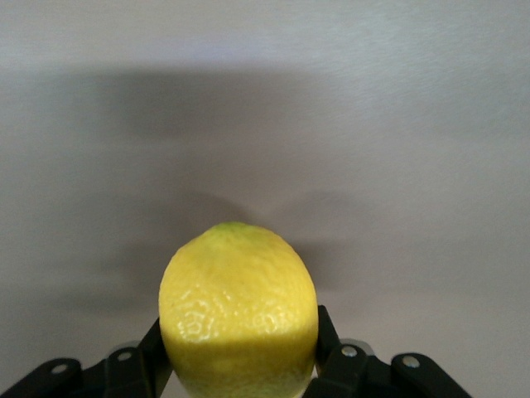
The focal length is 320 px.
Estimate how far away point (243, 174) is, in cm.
16.3
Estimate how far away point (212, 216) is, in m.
0.172
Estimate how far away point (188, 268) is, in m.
0.119
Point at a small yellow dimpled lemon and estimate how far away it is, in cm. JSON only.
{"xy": [238, 296], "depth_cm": 11.1}
